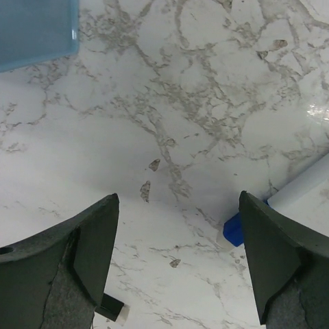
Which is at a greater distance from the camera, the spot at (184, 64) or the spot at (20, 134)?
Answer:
Comparing the spot at (184, 64) with the spot at (20, 134), the object at greater depth is the spot at (20, 134).
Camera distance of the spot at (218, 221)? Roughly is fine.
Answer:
From the lens, the spot at (218, 221) is about 167 mm away.
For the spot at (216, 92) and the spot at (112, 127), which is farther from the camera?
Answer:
Looking at the spot at (216, 92) and the spot at (112, 127), the one further back is the spot at (112, 127).
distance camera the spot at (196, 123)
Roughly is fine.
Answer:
The spot at (196, 123) is at a depth of 143 mm.
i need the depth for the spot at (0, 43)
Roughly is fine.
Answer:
The spot at (0, 43) appears at a camera distance of 101 mm.
